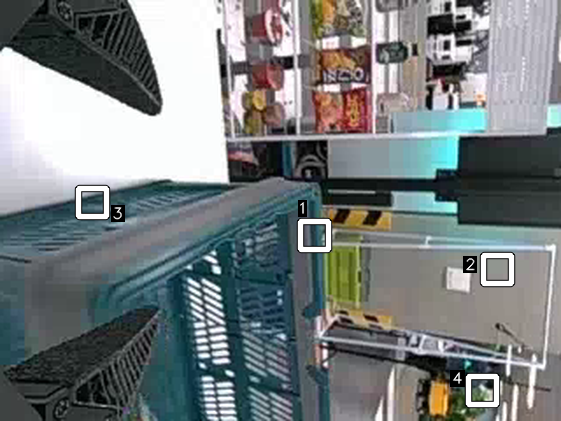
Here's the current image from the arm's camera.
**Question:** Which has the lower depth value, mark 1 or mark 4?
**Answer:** Mark 1

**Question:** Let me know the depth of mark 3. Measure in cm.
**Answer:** Around 42.0 centimeters

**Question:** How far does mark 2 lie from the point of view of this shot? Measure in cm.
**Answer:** Around 192.2 centimeters

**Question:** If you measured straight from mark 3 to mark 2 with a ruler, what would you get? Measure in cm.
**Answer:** Around 204.5 centimeters

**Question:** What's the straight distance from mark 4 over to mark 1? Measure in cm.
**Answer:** Around 582.3 centimeters

